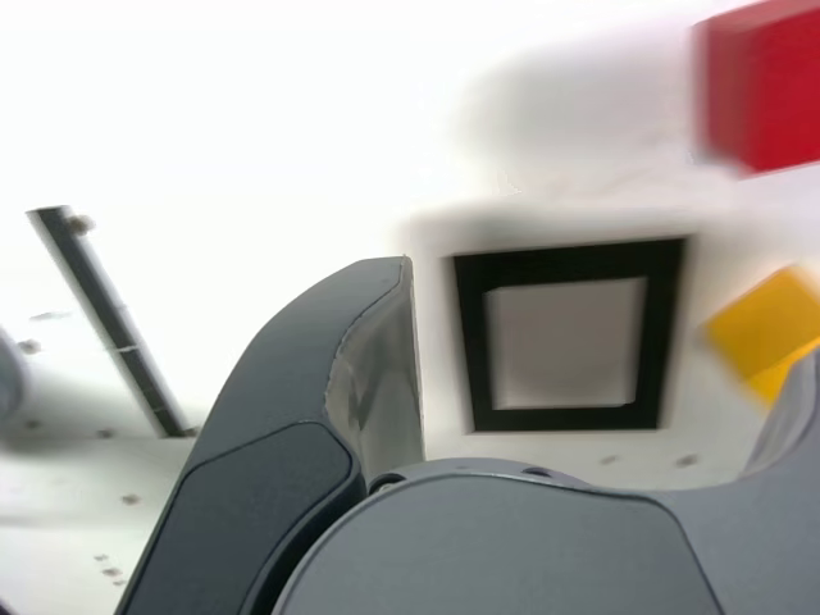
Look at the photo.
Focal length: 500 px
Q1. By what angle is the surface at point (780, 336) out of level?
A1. Approximately 78°

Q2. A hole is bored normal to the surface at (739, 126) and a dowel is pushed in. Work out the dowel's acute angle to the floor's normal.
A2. Approximately 83°

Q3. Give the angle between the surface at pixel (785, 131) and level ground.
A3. Approximately 4°

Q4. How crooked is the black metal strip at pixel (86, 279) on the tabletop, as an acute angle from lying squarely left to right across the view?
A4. Approximately 80°

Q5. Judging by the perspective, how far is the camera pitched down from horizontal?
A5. Approximately 57°

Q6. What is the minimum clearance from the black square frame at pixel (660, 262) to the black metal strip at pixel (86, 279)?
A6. Approximately 17.2 centimetres

